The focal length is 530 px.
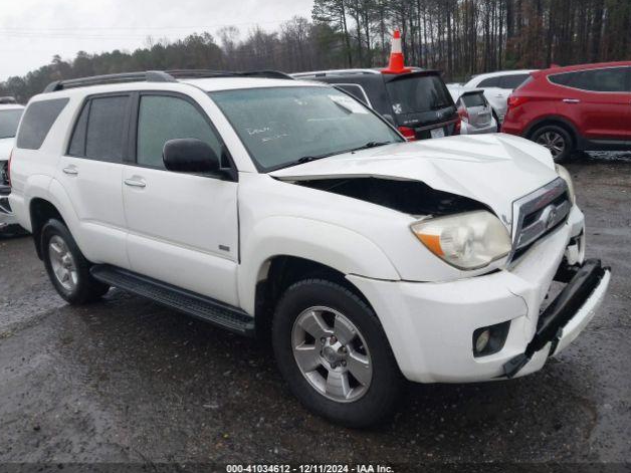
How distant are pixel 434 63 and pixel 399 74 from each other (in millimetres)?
40710

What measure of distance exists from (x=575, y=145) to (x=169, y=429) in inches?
349

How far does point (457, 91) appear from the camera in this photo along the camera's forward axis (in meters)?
12.7

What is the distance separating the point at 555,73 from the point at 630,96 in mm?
1324

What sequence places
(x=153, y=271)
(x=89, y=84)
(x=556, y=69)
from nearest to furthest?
(x=153, y=271) → (x=89, y=84) → (x=556, y=69)

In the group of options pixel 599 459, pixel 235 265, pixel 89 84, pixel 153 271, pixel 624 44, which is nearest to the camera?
pixel 599 459

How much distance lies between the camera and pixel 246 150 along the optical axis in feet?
10.2

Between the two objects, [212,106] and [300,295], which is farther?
[212,106]

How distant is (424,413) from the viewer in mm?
2970

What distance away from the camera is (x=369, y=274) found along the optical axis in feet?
7.97

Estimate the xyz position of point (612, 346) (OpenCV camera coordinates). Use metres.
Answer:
(1.93, 0.72, 3.48)

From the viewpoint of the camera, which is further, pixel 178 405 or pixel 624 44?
pixel 624 44

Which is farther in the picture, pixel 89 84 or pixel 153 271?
pixel 89 84

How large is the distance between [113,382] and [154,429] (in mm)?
695

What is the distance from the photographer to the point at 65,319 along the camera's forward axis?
4.63 metres

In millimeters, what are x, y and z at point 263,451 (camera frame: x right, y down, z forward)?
(-266, 1106, 2748)

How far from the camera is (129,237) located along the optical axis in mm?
3806

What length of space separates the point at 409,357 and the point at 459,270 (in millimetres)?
450

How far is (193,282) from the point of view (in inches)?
134

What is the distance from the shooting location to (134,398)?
331 centimetres

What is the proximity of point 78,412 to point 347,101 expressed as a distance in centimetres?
286

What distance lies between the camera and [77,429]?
3.04 meters

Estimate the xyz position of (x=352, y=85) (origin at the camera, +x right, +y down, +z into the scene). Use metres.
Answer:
(0.49, -2.02, 7.14)
